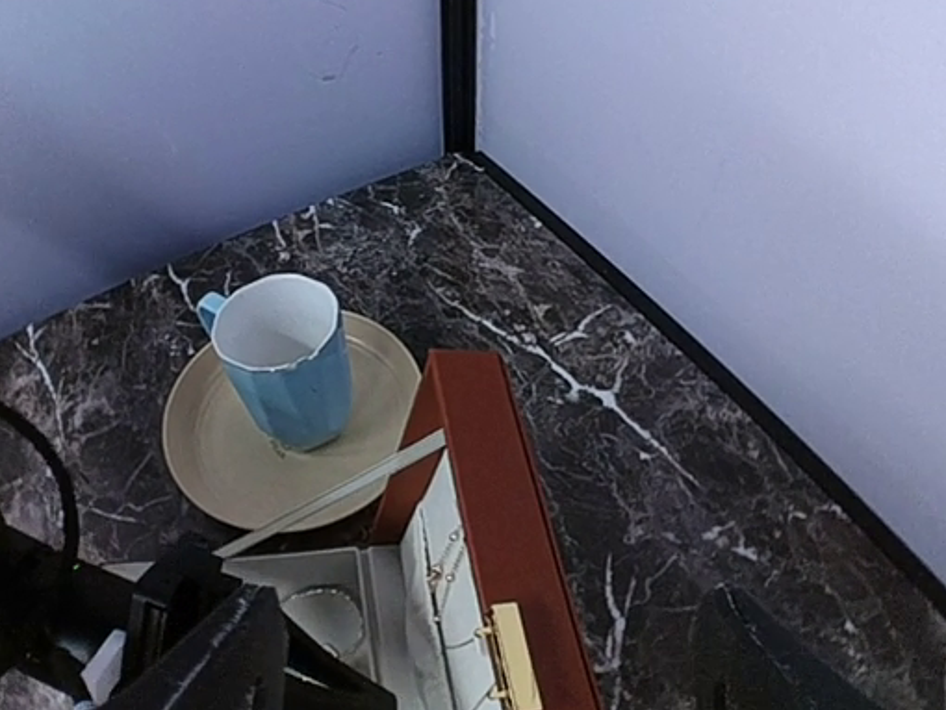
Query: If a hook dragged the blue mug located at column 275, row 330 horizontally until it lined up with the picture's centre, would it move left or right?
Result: Right.
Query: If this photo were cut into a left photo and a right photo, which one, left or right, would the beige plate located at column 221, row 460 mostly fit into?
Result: Left.
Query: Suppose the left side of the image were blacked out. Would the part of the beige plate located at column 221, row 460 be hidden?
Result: Yes.
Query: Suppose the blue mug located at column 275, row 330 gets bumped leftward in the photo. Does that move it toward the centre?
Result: No.
